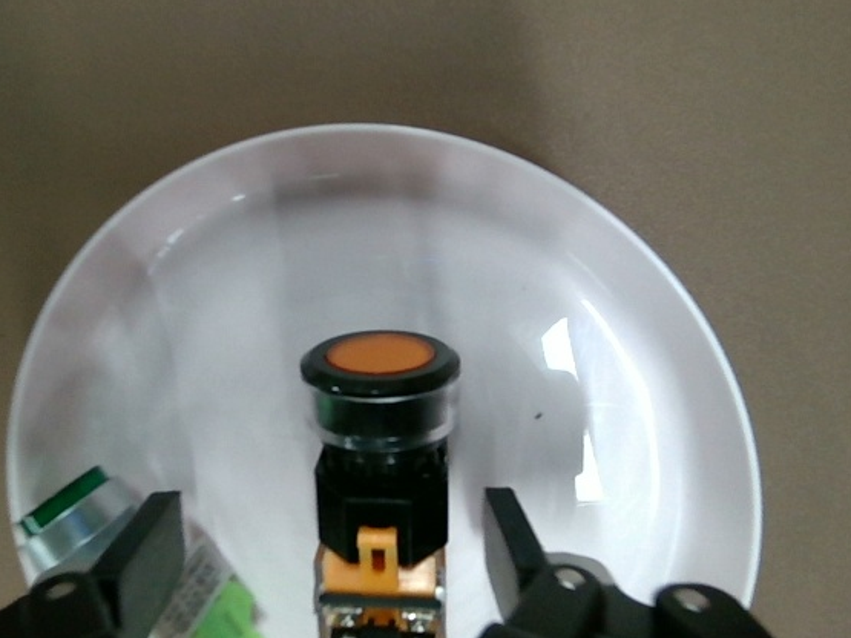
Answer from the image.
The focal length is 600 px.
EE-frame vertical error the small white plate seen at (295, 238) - up 2.9 in
